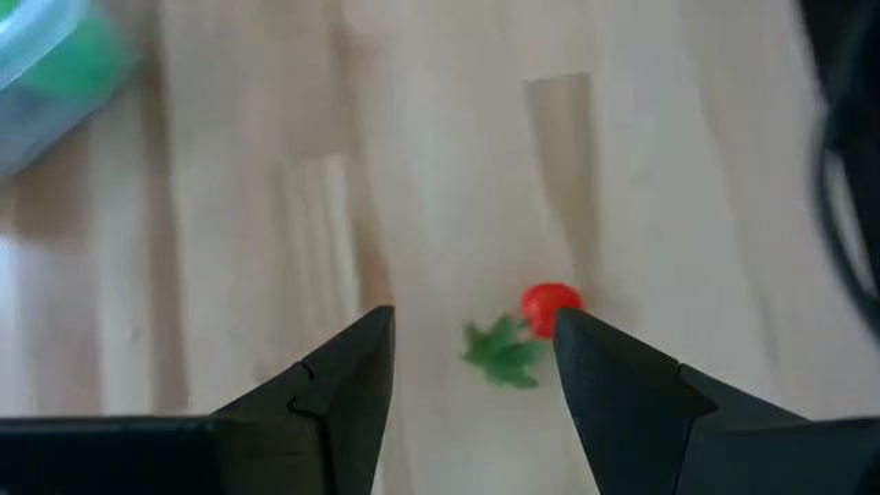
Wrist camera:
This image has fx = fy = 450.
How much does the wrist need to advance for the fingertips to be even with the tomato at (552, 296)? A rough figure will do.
8 centimeters.
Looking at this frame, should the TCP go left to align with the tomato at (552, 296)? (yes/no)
No.
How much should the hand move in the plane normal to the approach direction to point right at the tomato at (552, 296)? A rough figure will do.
Right by 4 centimeters and down by 3 centimeters.
